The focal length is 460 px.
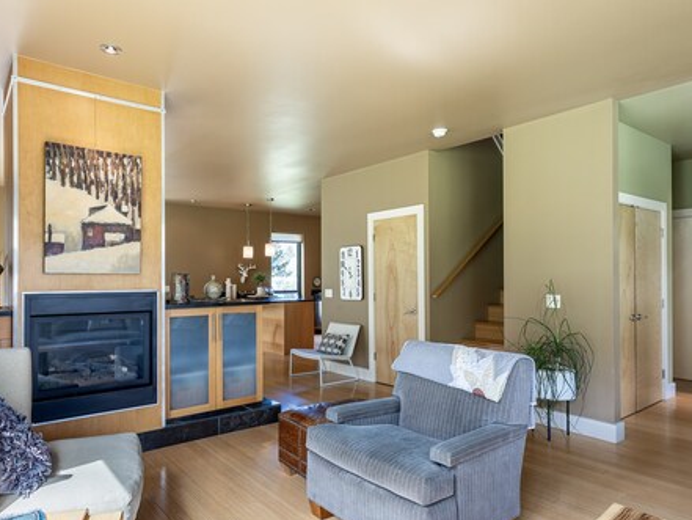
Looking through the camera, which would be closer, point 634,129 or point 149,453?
point 149,453

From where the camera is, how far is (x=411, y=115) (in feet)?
13.7

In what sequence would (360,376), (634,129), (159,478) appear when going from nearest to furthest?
(159,478)
(634,129)
(360,376)

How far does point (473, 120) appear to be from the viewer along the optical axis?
4.32 meters

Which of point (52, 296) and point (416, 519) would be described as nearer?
point (416, 519)

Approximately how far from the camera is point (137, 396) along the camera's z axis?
3.29 meters

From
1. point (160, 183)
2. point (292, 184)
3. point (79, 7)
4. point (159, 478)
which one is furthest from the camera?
point (292, 184)

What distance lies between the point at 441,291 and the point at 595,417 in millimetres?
1947

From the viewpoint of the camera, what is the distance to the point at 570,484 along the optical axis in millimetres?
2952

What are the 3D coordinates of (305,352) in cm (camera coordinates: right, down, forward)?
(-52, 115, 563)

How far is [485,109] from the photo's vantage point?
13.3ft

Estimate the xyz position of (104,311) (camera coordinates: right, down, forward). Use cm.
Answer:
(-170, 37, 313)

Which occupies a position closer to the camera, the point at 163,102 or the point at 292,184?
the point at 163,102

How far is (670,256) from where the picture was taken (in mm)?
5228

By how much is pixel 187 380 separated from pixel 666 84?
14.0ft

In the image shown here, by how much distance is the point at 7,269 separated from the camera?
324 cm

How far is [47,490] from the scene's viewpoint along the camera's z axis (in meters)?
1.79

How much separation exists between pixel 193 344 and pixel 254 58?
7.43 feet

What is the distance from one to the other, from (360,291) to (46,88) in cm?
400

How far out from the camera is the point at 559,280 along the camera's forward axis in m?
4.12

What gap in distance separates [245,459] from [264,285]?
6351 mm

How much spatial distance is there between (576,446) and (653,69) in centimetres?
276

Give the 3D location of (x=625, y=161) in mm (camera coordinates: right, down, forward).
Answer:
(2584, -906, 4575)
